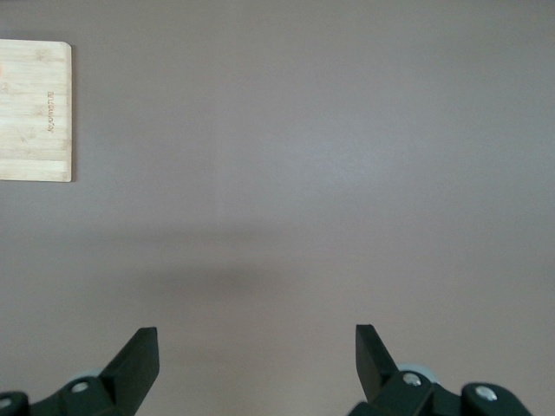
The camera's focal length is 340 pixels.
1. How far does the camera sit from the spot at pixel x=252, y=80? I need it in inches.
22.9 inches
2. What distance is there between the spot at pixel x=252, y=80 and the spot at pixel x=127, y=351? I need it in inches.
21.0 inches
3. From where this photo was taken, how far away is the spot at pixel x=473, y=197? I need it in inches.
23.2 inches
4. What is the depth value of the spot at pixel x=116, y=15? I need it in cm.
57.9 centimeters
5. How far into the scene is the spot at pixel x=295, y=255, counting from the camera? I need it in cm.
60.1 centimeters
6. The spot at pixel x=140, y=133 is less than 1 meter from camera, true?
Yes
